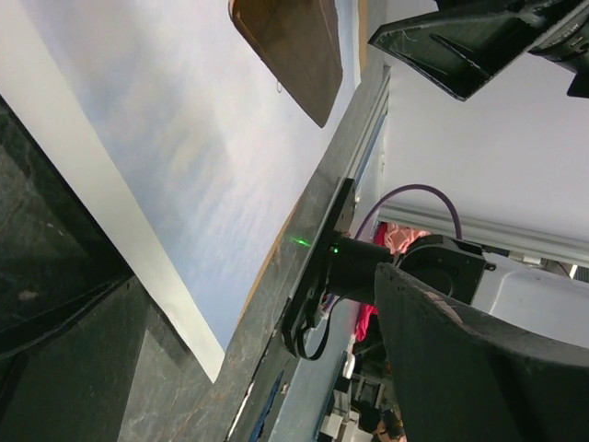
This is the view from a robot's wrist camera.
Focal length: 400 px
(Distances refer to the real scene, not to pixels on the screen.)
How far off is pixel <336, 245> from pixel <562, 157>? 391 mm
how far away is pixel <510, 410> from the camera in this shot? 67 mm
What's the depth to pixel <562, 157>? 580 mm
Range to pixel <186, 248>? 170 mm
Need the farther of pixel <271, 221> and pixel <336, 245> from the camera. pixel <336, 245>
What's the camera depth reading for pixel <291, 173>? 271 mm
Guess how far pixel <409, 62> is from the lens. 275 mm
